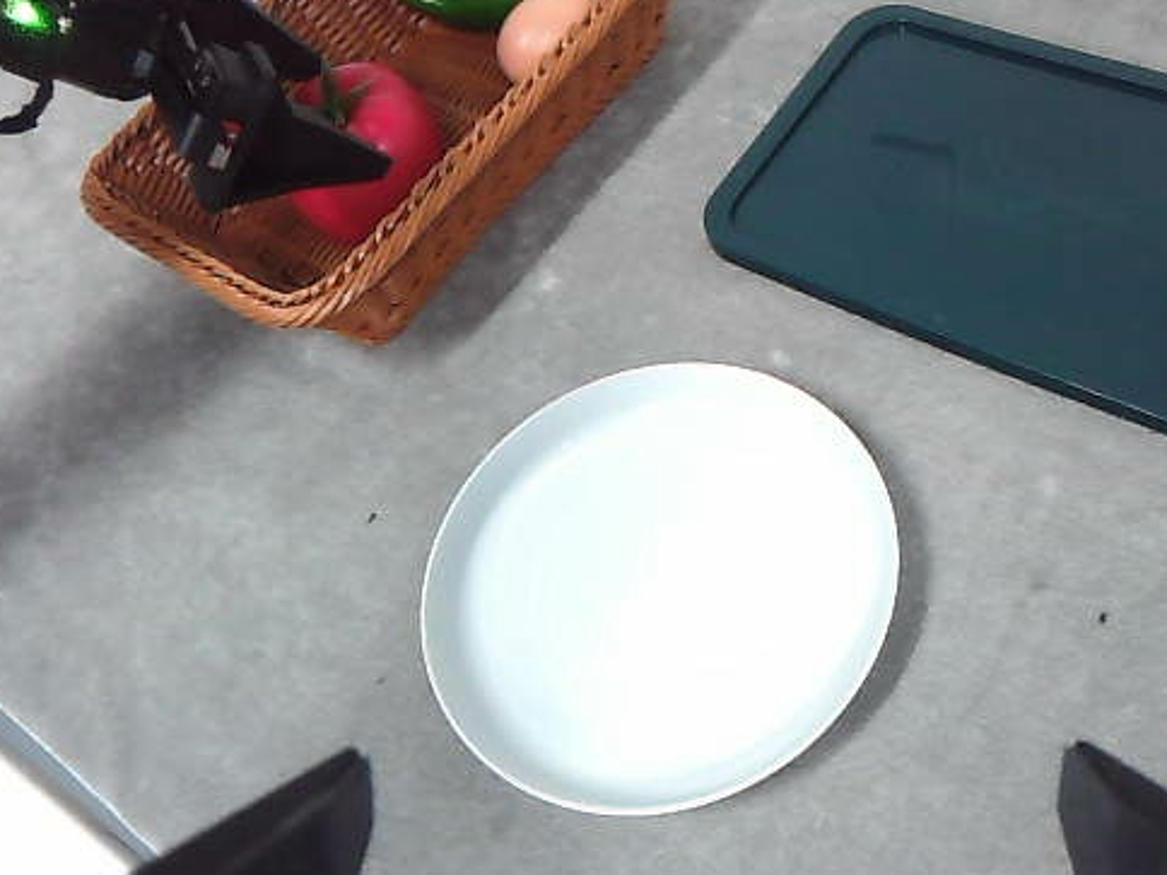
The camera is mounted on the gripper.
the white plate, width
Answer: Approx. 18.4 cm
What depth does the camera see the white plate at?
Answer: Approx. 42.0 cm
